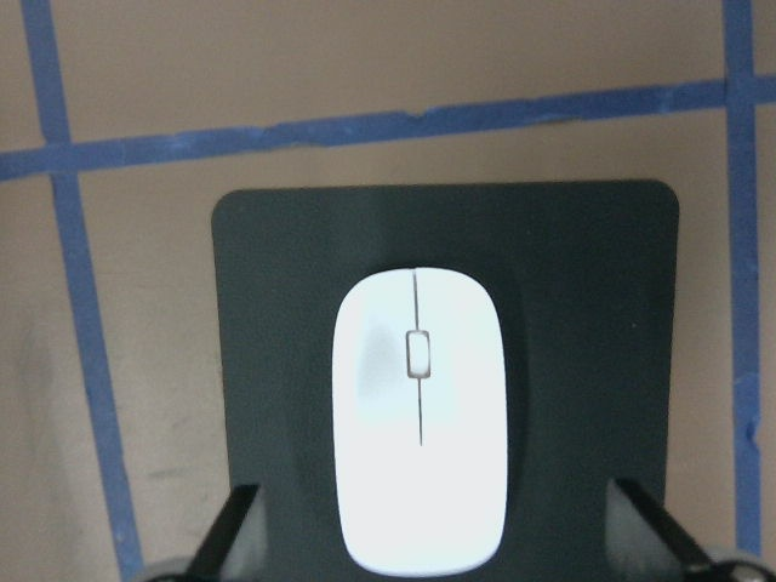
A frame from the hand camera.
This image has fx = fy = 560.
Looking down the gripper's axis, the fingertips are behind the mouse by 3 cm.
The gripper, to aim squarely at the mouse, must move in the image up.
